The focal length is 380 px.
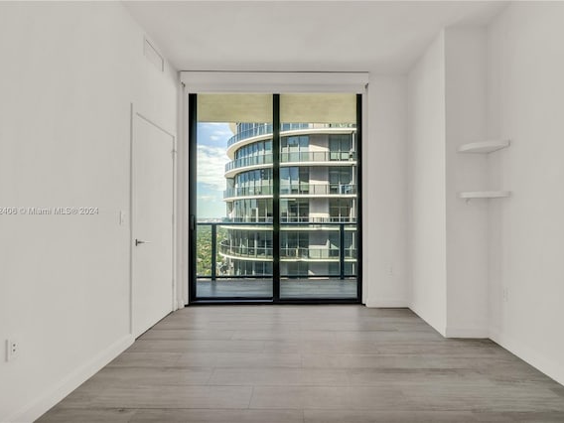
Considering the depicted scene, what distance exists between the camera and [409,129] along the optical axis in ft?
13.8

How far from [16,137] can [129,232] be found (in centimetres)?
131

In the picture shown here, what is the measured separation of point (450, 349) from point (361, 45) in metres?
2.80

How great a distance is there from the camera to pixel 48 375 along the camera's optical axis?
6.71ft

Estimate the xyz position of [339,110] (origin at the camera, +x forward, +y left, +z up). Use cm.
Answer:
(451, -69, 121)

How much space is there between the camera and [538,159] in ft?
8.26

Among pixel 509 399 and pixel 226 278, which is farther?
pixel 226 278

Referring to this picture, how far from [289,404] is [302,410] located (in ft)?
0.31

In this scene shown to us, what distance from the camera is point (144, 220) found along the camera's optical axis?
3373mm

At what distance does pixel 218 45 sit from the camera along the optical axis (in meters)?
3.59

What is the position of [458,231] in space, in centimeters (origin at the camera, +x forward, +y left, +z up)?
(319, -151, -17)

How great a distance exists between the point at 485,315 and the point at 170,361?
8.43 ft

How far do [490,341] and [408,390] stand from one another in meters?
1.32

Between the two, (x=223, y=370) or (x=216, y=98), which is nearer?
(x=223, y=370)

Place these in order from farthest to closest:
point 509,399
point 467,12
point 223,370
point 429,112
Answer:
point 429,112 → point 467,12 → point 223,370 → point 509,399

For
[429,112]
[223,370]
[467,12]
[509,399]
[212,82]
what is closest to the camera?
[509,399]

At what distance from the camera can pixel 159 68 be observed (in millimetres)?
3691

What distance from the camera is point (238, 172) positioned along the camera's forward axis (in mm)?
4542

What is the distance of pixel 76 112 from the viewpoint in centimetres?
231

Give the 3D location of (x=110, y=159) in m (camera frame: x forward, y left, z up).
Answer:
(2.73, 1.23, 0.38)

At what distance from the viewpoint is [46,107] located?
203cm

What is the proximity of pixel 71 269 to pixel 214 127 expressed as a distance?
8.81 ft

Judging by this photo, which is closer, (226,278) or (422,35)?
(422,35)
